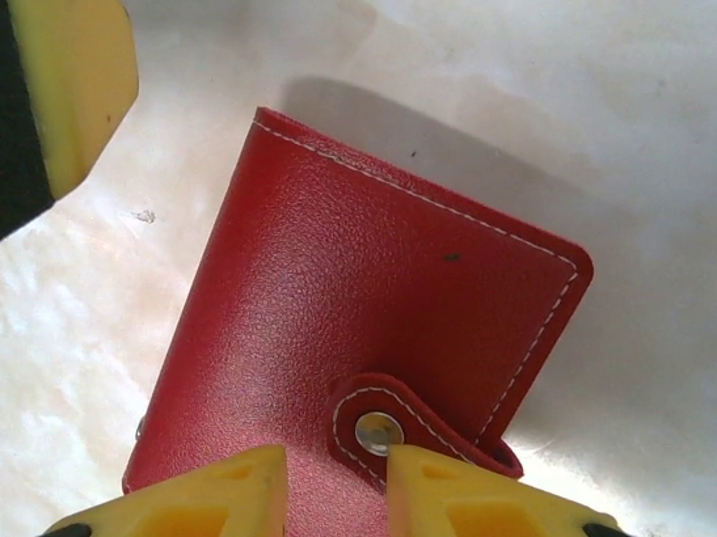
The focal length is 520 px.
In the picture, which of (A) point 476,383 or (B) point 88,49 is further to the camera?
(A) point 476,383

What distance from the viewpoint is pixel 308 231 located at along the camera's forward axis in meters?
0.103

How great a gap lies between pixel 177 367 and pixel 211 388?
1.1 cm

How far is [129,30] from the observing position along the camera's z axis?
0.087 m

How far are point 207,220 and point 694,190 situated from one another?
107 mm

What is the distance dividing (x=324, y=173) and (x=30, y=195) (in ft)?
0.173

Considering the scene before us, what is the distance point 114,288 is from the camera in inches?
5.58

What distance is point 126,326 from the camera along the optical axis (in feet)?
0.468

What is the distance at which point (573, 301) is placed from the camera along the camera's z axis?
0.313 feet

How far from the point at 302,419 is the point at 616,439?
0.067 meters

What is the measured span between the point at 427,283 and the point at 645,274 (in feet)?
0.146

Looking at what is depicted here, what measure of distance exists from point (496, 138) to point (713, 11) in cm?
4.2

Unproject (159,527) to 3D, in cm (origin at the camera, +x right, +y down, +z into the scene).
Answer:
(-2.7, 3.5, 6.8)

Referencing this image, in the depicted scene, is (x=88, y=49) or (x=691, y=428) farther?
(x=691, y=428)

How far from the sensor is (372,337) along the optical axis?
102mm

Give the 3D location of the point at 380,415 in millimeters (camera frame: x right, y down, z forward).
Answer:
(4, 29, 101)

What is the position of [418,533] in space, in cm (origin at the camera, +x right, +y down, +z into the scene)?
(0.7, 3.3, 6.3)

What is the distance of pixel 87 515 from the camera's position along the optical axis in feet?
0.211

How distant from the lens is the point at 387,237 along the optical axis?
0.328ft

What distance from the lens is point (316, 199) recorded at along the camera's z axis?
10.2cm
